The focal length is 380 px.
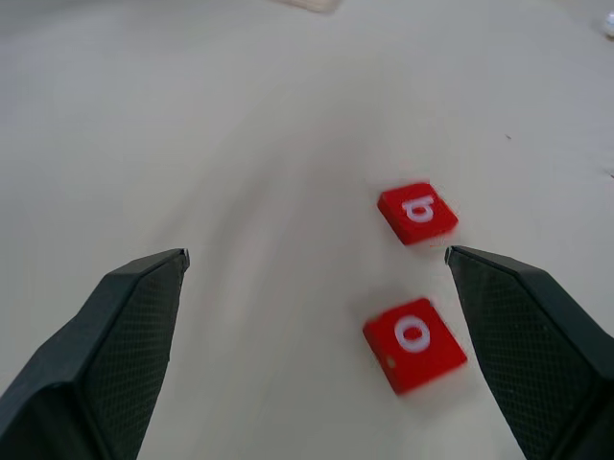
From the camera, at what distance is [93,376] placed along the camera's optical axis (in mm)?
57

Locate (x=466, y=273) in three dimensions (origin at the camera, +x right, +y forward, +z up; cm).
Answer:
(4.1, 9.3, -1.1)

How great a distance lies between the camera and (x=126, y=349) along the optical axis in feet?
0.21

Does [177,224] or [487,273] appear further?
[177,224]

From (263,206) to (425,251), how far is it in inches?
3.33

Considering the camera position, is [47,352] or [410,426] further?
[410,426]

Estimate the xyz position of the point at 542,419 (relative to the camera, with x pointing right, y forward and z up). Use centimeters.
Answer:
(4.2, 6.6, -3.4)

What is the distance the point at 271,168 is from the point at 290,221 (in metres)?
0.04

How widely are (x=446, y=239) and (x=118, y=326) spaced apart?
0.554 ft

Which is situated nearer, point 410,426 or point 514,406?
point 514,406

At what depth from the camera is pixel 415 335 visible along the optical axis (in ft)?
0.49

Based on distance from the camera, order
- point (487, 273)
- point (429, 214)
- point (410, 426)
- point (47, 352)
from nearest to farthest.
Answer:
point (47, 352) → point (487, 273) → point (410, 426) → point (429, 214)

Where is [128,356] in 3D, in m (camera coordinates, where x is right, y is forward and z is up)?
(-0.031, 0.066, -0.022)

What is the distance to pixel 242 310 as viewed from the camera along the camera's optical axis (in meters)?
0.16

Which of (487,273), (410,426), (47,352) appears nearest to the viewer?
(47,352)

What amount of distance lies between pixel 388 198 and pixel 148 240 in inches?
4.67

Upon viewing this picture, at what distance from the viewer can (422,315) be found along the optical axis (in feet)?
0.51

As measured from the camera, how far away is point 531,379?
6.8 centimetres

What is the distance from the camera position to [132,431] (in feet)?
0.22

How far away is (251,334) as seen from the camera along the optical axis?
0.498 feet

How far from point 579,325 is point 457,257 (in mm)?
38

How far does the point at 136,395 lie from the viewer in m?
0.07

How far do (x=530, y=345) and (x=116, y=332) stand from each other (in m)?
0.07
